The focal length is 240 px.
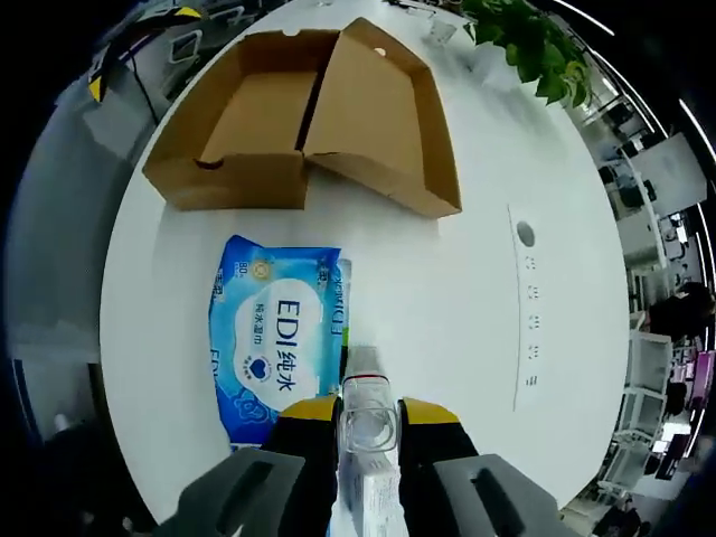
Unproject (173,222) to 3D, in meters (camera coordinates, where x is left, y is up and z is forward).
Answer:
(0.221, 0.074, 0.193)

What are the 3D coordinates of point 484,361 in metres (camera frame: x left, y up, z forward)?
(-0.136, -0.088, 0.245)

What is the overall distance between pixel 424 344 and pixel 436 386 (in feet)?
0.16

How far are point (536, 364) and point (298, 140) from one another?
432 mm

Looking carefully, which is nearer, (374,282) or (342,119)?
(342,119)

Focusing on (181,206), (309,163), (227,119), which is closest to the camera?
(309,163)

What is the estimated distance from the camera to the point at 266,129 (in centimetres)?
22.8

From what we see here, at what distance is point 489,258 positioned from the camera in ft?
0.87

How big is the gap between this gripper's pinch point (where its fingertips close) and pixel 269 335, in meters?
0.10

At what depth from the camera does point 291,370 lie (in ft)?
0.57

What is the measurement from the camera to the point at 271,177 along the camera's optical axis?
162mm

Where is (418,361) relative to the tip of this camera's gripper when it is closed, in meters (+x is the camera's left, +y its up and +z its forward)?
(-0.039, -0.020, 0.101)

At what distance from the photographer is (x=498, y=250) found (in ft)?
0.89

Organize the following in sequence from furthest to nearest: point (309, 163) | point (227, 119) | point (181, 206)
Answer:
point (227, 119) > point (181, 206) > point (309, 163)

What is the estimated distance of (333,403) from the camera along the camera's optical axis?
9.7cm

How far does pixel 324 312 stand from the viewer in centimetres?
18.3

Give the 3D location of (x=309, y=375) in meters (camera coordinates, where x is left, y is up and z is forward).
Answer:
(0.047, -0.070, 0.174)

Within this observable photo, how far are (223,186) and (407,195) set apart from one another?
0.537 feet

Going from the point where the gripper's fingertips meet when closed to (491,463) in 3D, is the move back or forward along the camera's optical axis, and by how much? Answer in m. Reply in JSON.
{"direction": "back", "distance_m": 0.080}

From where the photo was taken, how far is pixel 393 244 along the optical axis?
24.1 cm

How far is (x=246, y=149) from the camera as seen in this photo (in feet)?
0.72

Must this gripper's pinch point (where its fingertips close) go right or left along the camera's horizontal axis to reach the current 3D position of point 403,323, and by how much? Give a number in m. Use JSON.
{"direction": "right", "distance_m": 0.023}

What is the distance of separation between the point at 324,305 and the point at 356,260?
0.216 feet

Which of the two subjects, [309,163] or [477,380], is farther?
[477,380]

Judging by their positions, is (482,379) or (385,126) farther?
(482,379)

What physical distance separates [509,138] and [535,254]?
242 millimetres

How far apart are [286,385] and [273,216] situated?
0.529ft
